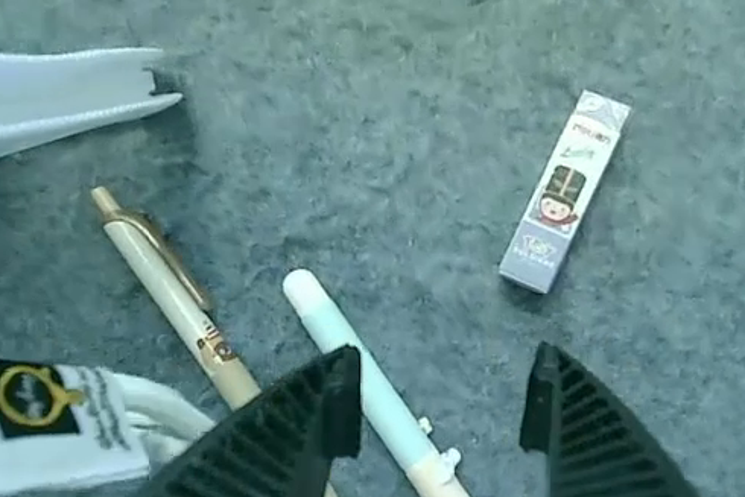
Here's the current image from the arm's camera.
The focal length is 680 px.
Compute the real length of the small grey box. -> I'd say 0.061 m.
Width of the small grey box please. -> Roughly 0.016 m.
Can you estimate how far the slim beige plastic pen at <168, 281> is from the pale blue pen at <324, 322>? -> It comes to 0.056 m.
